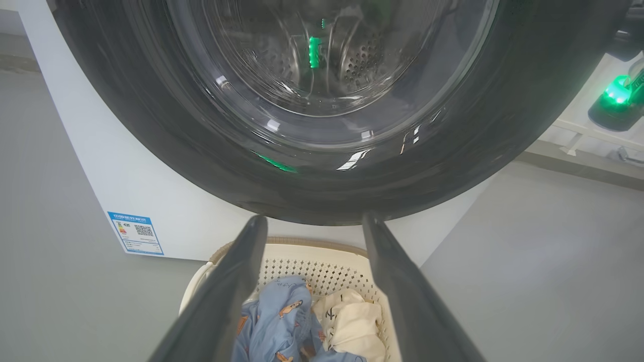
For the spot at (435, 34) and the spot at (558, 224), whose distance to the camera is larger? the spot at (558, 224)
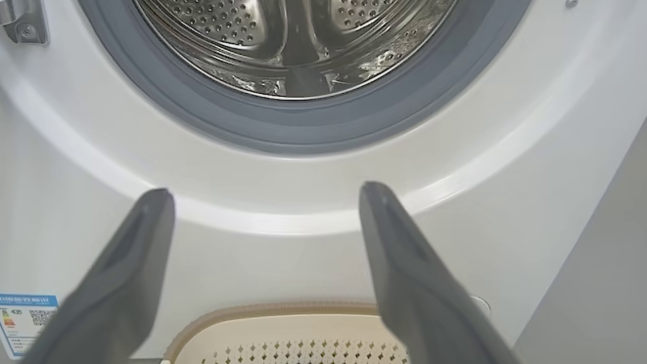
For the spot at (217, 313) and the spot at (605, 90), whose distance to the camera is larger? the spot at (217, 313)
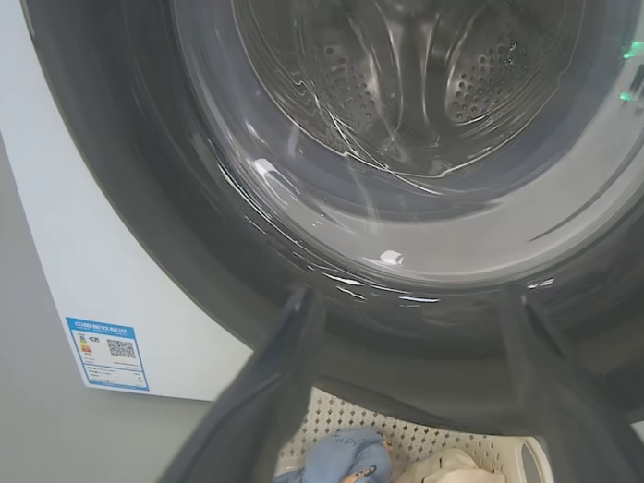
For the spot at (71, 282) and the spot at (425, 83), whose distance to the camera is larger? the spot at (71, 282)
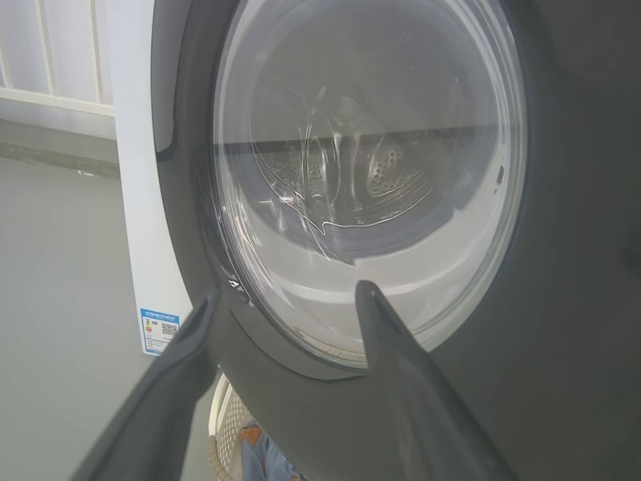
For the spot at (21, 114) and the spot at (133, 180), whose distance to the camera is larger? the spot at (21, 114)
